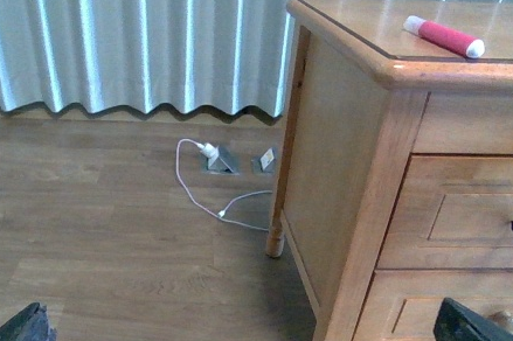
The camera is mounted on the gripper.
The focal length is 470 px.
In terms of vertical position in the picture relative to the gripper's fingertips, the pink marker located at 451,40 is further up.
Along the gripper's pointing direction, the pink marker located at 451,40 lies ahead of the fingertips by 373 millimeters.
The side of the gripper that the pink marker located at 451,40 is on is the right.
